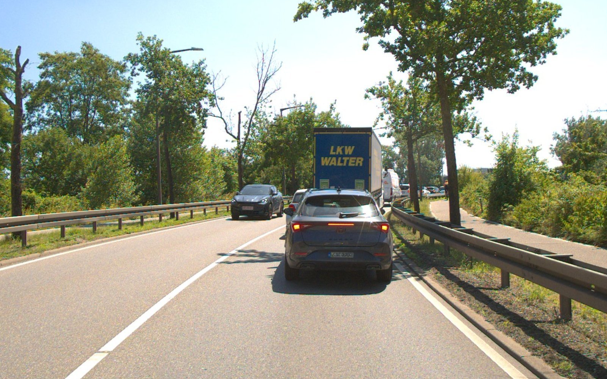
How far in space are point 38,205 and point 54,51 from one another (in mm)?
25399

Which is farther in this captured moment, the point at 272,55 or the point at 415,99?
the point at 272,55

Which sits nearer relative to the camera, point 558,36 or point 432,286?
point 432,286

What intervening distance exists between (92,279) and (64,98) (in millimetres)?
44134

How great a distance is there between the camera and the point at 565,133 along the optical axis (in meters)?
28.4

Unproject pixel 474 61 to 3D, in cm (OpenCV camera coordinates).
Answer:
(415, -297, 1491)

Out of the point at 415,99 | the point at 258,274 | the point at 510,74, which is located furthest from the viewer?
the point at 415,99

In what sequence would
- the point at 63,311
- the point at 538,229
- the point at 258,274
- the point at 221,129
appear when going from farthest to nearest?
the point at 221,129, the point at 538,229, the point at 258,274, the point at 63,311

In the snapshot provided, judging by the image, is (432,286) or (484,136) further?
(484,136)

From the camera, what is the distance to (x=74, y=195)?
131 feet

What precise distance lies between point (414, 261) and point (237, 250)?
4.52 meters

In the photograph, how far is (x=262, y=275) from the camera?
10.5 m

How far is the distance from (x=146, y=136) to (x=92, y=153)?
4248 millimetres

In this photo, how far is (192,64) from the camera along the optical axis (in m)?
27.7

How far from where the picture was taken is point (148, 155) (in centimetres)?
3972

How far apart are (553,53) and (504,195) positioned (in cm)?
822

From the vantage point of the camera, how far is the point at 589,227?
575 inches

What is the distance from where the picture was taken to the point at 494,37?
14426mm

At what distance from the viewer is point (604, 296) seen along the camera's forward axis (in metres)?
5.01

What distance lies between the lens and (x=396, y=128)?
81.8 ft

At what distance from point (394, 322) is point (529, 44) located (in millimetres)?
10021

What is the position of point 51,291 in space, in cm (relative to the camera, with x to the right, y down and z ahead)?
(-358, 138, 860)

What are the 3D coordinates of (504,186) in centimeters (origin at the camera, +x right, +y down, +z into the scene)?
(751, -10, 2300)
